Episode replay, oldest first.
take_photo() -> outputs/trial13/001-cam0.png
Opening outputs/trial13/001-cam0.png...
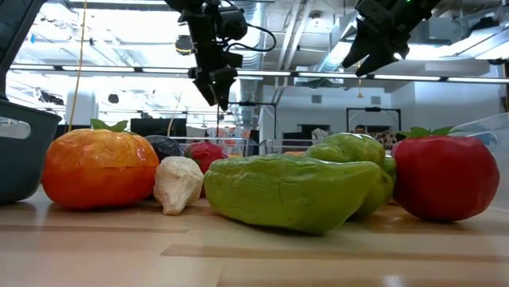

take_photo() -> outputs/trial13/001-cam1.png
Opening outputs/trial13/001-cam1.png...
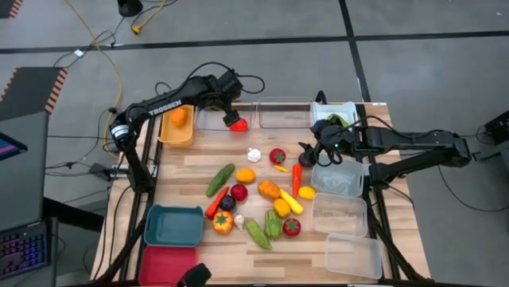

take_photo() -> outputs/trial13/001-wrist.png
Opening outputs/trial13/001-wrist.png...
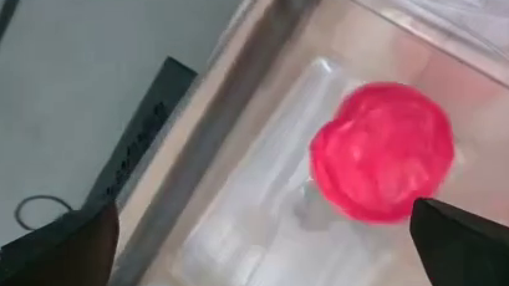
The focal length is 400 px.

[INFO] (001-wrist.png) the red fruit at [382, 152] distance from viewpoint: 0.21 m
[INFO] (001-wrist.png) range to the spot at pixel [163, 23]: 1.30 m
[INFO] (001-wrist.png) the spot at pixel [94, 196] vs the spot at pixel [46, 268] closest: The spot at pixel [46, 268]
